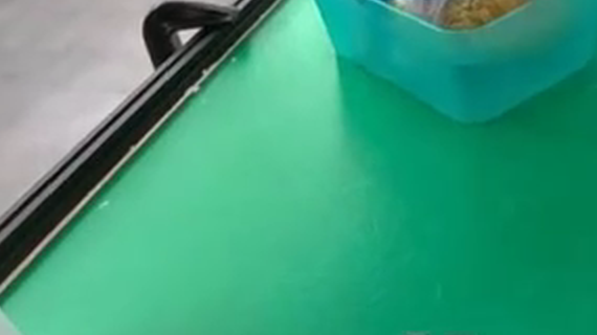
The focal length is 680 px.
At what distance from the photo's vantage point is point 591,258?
0.996ft

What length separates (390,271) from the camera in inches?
13.07

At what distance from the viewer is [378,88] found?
470mm

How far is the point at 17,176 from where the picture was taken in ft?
7.265

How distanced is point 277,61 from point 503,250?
27.2 cm

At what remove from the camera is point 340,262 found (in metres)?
0.345

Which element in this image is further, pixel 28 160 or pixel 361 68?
pixel 28 160

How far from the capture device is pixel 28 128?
244.3 cm

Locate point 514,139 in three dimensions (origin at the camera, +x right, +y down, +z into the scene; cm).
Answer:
(12.6, -1.7, 39.0)

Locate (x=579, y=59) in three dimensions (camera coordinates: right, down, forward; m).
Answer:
(0.179, -0.069, 0.425)

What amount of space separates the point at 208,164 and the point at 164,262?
0.089 m

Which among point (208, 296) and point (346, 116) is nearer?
point (208, 296)

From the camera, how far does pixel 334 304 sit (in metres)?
0.324

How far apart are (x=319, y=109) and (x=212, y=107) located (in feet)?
0.277

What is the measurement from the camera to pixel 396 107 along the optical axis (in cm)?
44.7

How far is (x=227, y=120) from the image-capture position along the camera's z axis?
1.600 feet

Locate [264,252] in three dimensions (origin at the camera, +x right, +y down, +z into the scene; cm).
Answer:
(-1.7, 4.6, 36.8)

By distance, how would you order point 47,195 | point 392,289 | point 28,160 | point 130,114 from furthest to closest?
point 28,160 → point 130,114 → point 47,195 → point 392,289

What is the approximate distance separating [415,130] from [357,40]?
92 millimetres

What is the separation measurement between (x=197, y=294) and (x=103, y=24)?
2.875m

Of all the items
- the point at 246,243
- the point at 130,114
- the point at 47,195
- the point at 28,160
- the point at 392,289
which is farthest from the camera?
the point at 28,160

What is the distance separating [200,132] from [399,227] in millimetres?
181
